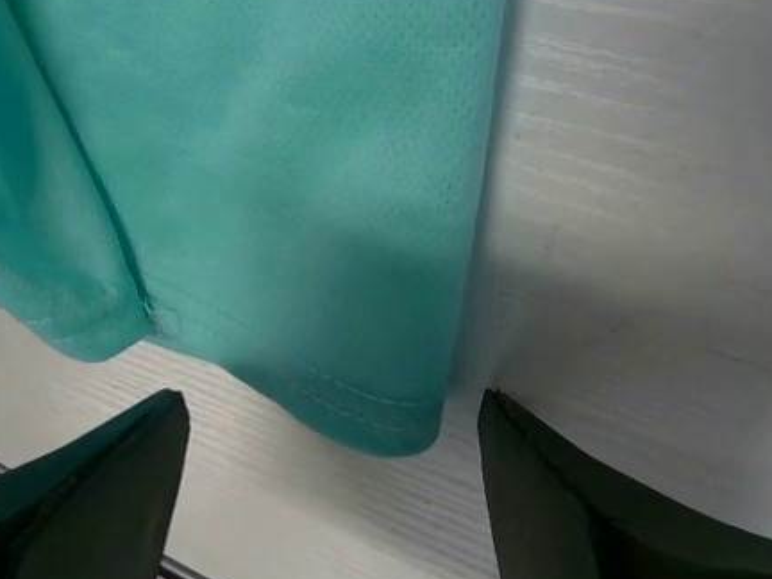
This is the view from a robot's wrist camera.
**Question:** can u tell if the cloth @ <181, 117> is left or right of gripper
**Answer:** left

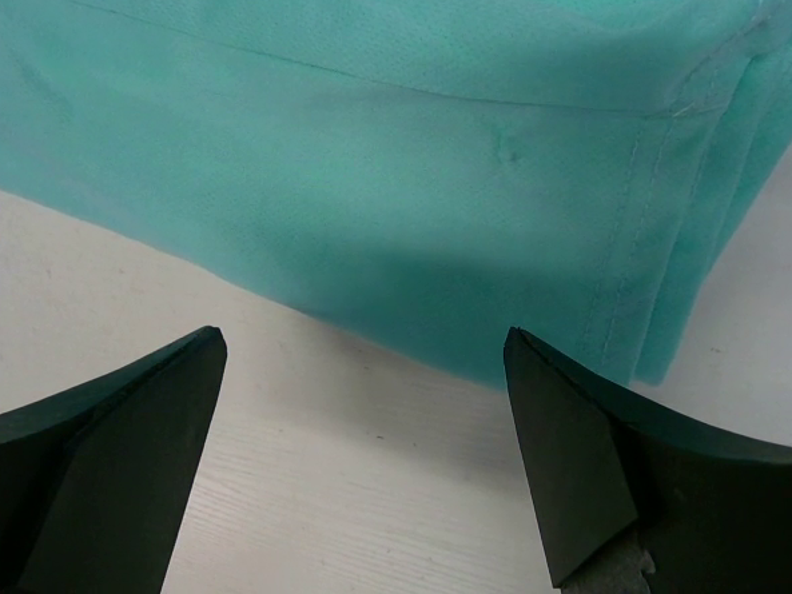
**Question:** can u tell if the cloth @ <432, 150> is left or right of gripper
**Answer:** right

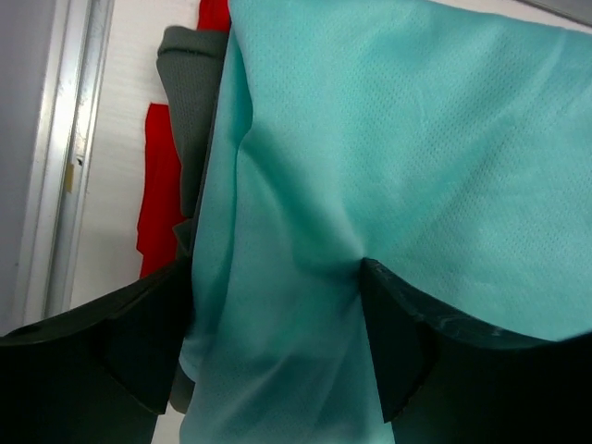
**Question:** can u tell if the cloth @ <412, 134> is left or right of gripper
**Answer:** right

